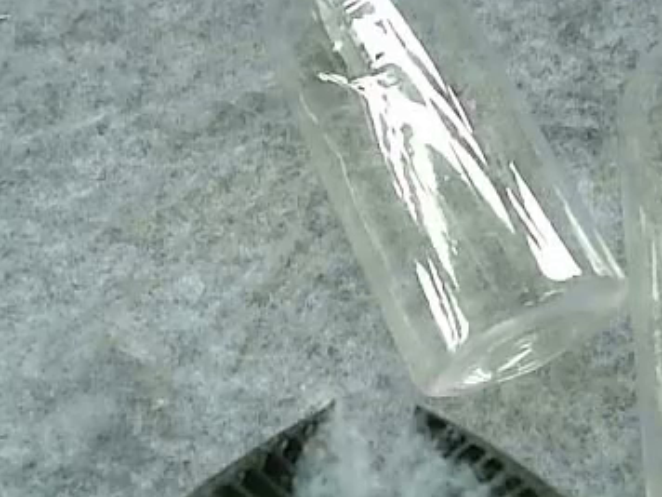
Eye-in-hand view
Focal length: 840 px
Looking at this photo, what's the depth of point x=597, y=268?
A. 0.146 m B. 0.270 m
A.
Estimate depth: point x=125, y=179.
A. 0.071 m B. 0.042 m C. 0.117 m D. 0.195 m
D.
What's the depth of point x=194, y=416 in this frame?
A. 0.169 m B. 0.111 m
A.
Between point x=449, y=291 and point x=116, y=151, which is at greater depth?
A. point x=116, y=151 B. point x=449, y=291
A.
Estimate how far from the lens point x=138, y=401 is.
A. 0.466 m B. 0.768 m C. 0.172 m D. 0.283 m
C.
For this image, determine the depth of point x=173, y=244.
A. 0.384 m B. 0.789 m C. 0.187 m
C.
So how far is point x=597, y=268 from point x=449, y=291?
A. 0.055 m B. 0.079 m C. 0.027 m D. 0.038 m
C.
